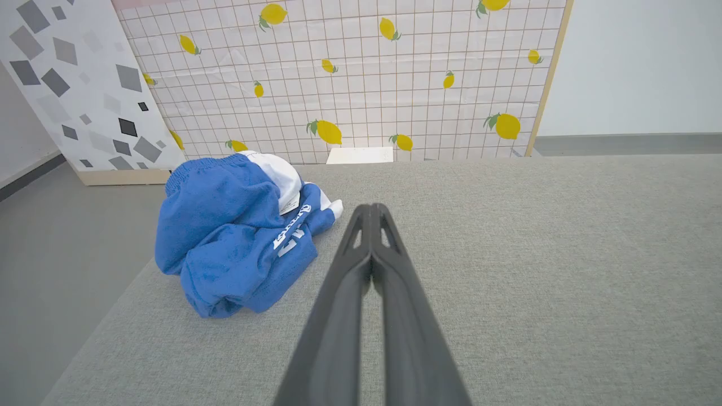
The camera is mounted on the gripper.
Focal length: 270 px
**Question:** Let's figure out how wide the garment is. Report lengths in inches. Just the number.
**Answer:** 5.8

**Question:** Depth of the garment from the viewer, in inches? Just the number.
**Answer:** 9.2

